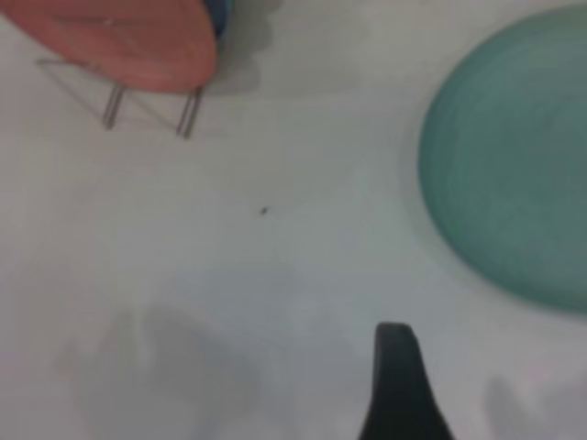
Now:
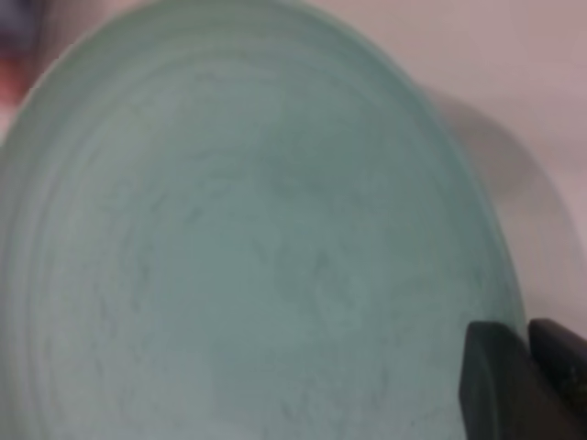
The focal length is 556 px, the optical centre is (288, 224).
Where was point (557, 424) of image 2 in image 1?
on the gripper
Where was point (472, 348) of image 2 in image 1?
on the gripper
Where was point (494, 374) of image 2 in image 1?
on the gripper
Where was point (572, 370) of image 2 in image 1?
on the gripper
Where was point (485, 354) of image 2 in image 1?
on the gripper
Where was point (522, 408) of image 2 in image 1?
on the gripper
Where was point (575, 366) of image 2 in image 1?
on the gripper
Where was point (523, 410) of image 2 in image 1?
on the gripper
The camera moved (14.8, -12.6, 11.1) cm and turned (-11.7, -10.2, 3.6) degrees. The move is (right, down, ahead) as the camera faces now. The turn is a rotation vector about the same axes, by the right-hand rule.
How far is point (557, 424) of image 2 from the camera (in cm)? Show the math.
In image 1: it moves with the camera, so can't triangulate
Depth by eye: about 8.6 cm
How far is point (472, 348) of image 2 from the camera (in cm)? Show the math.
In image 1: it moves with the camera, so can't triangulate
Depth by eye: about 11.3 cm
